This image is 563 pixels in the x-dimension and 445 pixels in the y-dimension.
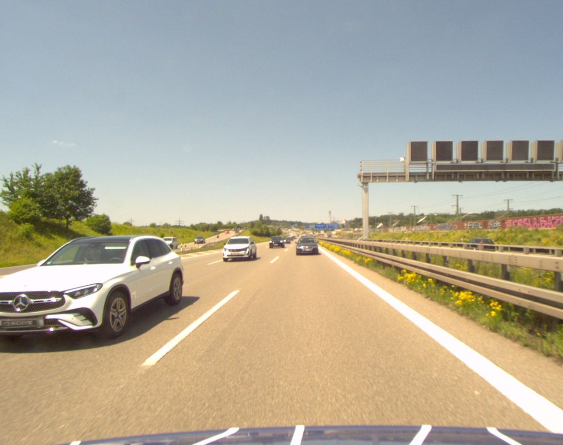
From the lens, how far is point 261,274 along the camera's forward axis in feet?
53.5

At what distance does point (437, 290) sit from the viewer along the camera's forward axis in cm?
931

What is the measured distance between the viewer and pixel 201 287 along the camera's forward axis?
1266 cm

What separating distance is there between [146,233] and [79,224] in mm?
20595

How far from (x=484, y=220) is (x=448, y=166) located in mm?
56762

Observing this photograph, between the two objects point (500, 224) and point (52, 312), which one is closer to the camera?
point (52, 312)

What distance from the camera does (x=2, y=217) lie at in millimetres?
37639

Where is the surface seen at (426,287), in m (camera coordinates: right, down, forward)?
(3.42, 1.54, 8.51)

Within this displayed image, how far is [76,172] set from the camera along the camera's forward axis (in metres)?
47.9

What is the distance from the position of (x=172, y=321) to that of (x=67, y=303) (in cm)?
250

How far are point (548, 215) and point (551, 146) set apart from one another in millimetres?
35390

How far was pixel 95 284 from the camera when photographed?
5.87 m

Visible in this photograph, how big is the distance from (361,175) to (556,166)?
14.5m

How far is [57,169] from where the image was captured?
47.2m

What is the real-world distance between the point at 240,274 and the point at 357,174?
50.6ft

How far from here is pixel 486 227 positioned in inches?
2952

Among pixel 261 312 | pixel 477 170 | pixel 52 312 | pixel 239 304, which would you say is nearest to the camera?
pixel 52 312

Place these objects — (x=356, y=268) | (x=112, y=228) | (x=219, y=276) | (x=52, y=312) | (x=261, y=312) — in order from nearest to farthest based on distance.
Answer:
(x=52, y=312), (x=261, y=312), (x=219, y=276), (x=356, y=268), (x=112, y=228)

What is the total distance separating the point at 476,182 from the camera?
28.0 m

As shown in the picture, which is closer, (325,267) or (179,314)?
(179,314)

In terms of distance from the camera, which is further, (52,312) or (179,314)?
(179,314)

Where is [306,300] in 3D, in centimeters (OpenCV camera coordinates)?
(66, 202, 946)

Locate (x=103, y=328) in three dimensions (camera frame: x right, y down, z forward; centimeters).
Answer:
(-260, 157, 559)
